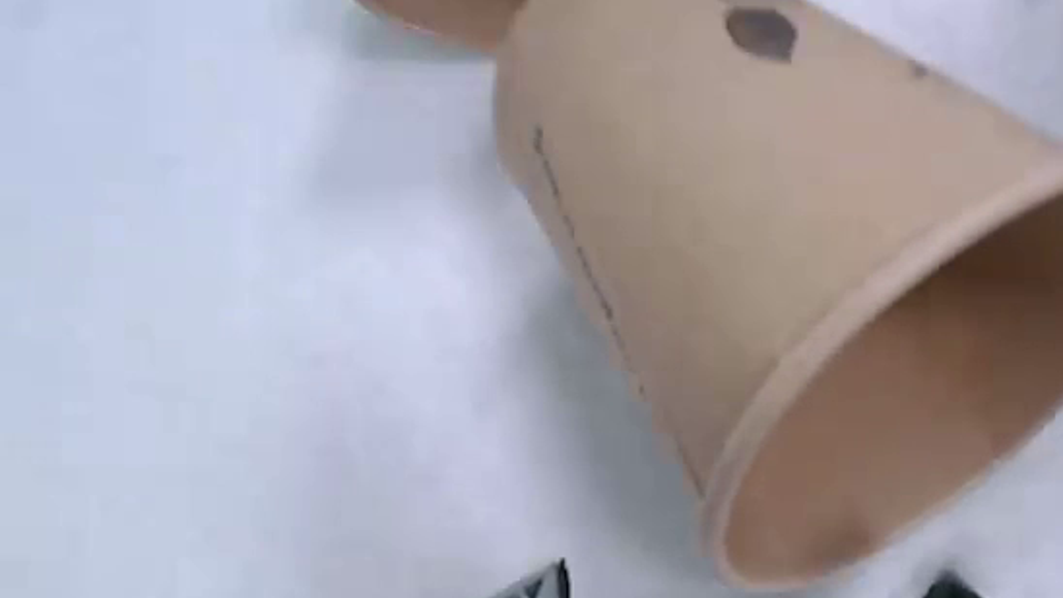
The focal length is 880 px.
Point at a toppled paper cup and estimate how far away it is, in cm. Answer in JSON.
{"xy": [817, 298], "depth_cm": 9.5}
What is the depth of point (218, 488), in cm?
20.5
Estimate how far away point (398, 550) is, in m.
0.19
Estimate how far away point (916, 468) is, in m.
0.15
